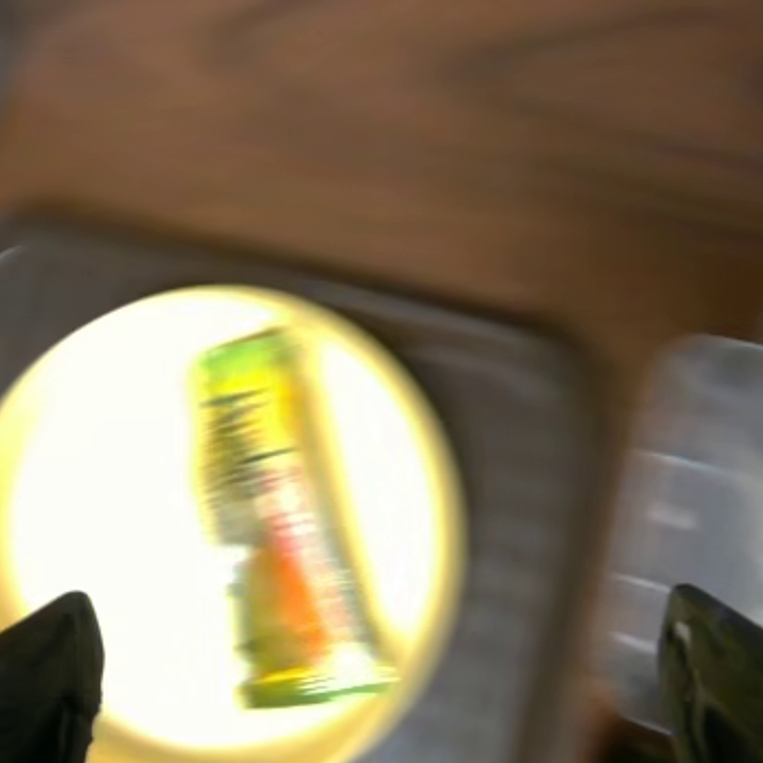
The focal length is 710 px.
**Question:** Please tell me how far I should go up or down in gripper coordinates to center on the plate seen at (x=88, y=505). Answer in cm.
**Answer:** down 8.8cm

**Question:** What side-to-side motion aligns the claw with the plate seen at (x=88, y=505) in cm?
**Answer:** left 11.2cm

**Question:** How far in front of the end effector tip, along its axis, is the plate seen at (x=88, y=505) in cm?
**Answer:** approx. 16.7cm

